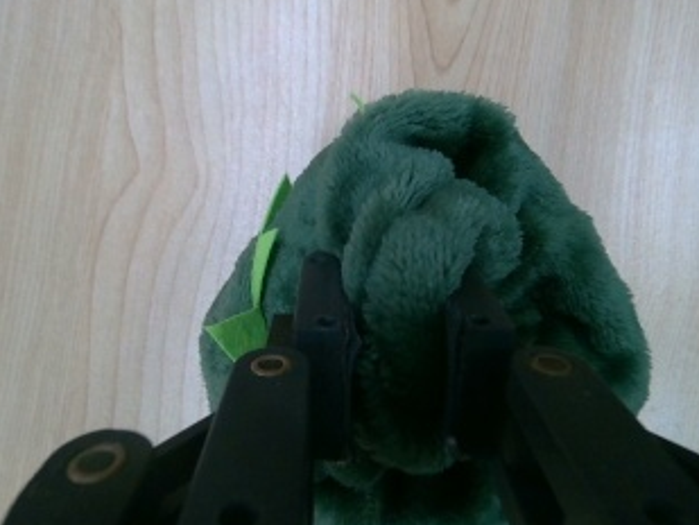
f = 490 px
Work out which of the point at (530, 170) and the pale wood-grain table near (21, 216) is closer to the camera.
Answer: The point at (530, 170).
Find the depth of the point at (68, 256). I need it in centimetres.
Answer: ~19.1 cm.
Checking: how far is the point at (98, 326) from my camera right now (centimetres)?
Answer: ~19.1 cm.
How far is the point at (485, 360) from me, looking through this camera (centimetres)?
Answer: ~7.5 cm.
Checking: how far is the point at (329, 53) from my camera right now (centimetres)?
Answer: ~19.2 cm.
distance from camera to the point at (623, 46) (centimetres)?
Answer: ~19.4 cm.
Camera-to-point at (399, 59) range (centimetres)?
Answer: ~19.2 cm.
